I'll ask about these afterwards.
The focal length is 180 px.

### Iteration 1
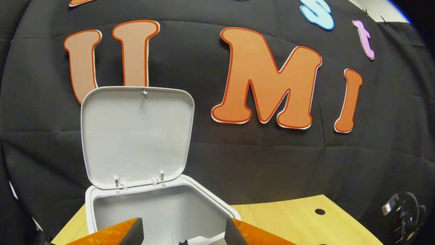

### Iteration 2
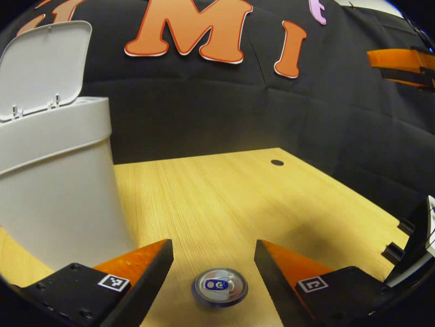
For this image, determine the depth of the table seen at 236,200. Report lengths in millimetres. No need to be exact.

Around 488 mm

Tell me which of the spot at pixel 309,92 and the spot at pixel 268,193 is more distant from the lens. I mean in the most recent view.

The spot at pixel 309,92

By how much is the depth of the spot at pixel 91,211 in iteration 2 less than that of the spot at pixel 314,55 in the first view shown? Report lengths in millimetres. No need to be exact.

343 mm

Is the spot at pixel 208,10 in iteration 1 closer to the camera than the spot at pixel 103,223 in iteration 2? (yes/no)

No

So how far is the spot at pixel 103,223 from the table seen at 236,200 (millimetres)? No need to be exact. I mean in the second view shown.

Around 360 mm

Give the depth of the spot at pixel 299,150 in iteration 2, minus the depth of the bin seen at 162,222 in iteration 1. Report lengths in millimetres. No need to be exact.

552 mm

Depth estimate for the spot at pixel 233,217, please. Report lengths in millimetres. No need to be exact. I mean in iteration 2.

Around 426 mm

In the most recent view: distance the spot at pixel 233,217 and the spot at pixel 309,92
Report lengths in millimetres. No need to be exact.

Around 741 mm

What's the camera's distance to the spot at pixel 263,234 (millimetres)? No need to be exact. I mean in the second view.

Around 375 mm

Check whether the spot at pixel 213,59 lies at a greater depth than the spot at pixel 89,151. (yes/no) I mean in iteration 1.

Yes

